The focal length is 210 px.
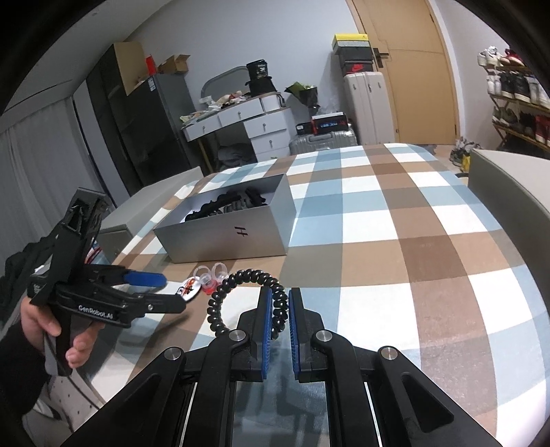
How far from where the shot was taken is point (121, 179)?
87.16 inches

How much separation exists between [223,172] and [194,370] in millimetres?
666

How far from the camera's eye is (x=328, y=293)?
17.9cm

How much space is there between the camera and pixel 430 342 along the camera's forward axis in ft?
0.361

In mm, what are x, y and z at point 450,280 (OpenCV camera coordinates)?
(151, 37, 142)

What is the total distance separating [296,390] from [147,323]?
0.189m

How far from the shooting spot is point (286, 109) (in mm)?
1542

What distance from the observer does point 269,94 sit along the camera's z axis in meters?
1.384

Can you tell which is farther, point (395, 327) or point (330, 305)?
point (330, 305)

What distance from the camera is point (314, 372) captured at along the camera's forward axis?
6.3cm

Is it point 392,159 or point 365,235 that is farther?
point 392,159

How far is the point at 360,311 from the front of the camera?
155mm

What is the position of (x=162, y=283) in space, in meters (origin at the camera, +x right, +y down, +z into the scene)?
(-0.156, 0.059, 0.244)

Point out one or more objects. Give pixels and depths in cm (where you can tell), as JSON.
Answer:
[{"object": "checked cloth", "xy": [395, 241], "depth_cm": 20.3}, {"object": "black coil tie", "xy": [241, 292]}]

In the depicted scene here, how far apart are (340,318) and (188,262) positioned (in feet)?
0.729

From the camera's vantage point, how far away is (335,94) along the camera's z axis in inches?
62.61

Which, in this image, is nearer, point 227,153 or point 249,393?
point 249,393

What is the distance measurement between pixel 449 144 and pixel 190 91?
2.857 metres
